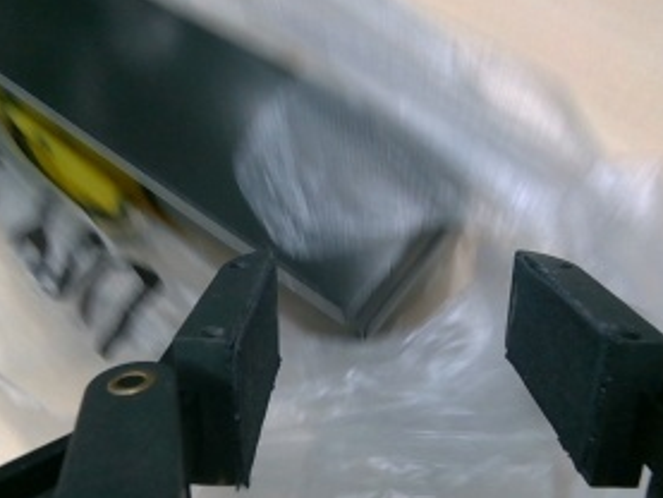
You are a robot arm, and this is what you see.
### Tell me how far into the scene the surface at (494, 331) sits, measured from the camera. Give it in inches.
Around 6.4 in.

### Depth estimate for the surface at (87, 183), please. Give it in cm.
Approximately 16.9 cm.

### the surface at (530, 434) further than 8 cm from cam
Yes.

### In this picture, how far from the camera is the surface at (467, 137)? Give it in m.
It's 0.196 m away.

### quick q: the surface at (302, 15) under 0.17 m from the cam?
No.

